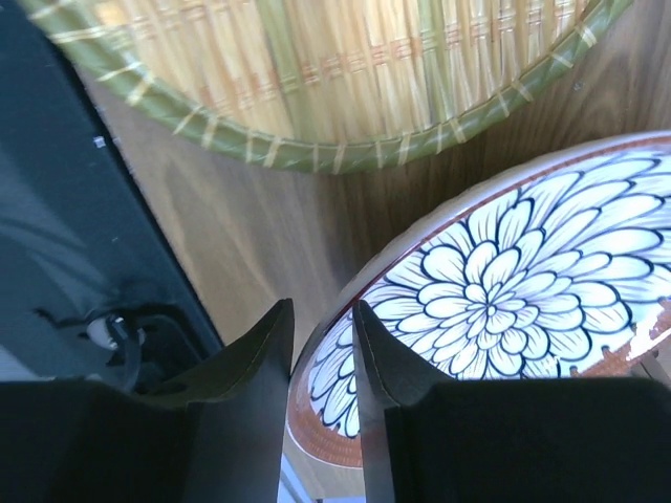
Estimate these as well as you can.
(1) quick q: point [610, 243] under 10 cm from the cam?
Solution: No.
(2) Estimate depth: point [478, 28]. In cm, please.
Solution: 12.0
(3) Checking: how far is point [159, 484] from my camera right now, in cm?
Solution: 2.9
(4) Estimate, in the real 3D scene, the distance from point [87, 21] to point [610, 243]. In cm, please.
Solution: 22.0
